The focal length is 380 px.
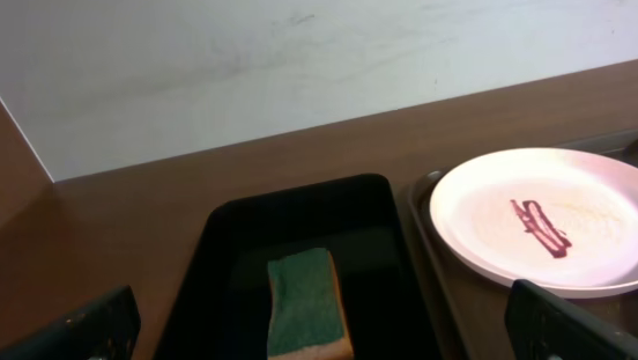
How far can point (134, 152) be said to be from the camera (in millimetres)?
662

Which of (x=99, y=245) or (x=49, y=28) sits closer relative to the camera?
(x=99, y=245)

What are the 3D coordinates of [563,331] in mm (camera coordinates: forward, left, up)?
(73, -48, -30)

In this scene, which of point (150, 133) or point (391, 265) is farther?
point (150, 133)

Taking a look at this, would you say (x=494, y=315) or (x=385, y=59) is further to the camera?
(x=385, y=59)

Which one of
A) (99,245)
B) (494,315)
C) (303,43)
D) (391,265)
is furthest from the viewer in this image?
(303,43)

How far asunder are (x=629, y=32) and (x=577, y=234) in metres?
0.44

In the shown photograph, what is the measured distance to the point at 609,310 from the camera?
246mm

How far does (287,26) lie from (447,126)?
0.906 feet

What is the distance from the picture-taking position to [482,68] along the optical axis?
1.890 feet

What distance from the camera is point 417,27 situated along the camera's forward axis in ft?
1.79

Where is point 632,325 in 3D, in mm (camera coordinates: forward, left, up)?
(235, -199, -93)

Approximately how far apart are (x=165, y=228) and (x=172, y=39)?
0.956ft

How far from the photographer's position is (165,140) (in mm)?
650

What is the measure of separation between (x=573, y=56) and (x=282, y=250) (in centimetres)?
53.7

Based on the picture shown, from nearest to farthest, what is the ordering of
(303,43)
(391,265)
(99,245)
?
(391,265)
(99,245)
(303,43)

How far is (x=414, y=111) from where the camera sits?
0.59 m

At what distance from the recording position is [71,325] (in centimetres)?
7.3

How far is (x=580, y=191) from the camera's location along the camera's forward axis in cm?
34.0

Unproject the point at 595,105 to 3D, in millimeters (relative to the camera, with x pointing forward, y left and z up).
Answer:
(474, -359, 96)

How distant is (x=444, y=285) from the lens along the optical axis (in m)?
0.28

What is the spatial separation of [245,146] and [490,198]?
402mm

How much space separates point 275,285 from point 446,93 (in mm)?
442
